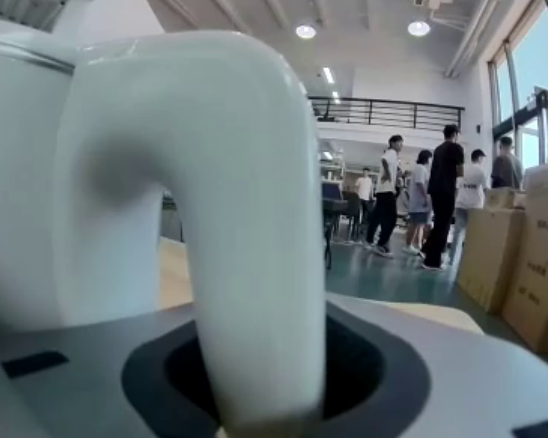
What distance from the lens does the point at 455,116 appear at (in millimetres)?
4149

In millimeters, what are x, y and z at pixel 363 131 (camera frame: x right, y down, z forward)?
(2275, -2151, 5182)

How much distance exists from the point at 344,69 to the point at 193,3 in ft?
15.73

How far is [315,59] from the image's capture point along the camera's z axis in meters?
5.49

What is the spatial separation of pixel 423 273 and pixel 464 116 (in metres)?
4.46

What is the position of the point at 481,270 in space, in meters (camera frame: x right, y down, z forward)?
(1.722, 0.504, 1.527)

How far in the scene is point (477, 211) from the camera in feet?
5.57

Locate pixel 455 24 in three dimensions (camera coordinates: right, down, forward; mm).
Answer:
(3981, -3999, 2942)

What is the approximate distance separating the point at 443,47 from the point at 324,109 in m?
3.71

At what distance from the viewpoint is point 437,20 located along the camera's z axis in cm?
306.0

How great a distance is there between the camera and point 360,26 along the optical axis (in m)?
4.70

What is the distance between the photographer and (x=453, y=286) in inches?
74.96

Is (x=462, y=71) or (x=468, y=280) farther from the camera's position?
(x=462, y=71)

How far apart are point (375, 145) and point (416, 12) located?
3531 millimetres

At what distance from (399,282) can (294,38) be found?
23.117ft

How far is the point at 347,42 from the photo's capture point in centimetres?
496.8

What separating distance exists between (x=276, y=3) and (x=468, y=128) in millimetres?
5869

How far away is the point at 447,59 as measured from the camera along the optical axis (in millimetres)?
3939

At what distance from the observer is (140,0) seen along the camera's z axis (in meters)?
2.14
